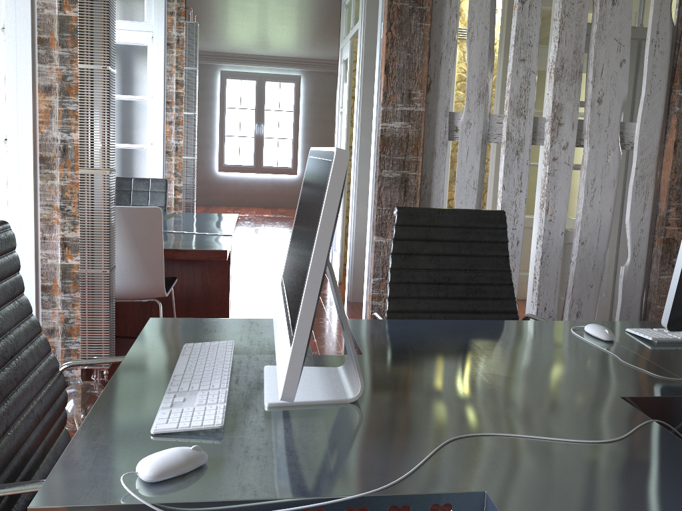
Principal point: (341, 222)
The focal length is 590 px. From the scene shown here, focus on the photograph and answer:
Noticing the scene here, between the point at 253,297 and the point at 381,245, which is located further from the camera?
the point at 253,297

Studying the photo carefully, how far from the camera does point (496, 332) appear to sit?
1635 millimetres

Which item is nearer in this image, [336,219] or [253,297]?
[336,219]

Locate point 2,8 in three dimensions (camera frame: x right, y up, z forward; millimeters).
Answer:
(-1273, 804, 2217)

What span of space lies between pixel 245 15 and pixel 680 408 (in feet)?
25.8

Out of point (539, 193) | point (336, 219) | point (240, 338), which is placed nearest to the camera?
point (336, 219)

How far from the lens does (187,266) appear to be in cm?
359

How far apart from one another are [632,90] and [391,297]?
9.88ft

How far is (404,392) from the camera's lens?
47.0 inches

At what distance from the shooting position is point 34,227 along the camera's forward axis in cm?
232

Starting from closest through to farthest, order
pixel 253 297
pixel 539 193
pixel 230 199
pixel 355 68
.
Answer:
pixel 539 193, pixel 253 297, pixel 355 68, pixel 230 199

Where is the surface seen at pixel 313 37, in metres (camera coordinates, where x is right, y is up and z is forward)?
(-0.44, 2.97, 9.46)

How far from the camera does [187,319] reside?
5.30 feet

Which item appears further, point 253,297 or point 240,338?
point 253,297

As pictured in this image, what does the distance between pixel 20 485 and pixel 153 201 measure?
4081 mm

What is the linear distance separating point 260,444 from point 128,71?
17.3 ft

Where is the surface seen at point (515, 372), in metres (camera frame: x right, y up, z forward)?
(0.39, -0.34, 1.34)

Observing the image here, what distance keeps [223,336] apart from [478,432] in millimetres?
708

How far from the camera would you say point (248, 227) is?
349 inches

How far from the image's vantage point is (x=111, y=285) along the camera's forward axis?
2.39 metres

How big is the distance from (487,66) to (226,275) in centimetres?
199

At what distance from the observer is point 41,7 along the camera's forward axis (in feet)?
7.26

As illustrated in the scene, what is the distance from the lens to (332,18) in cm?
806
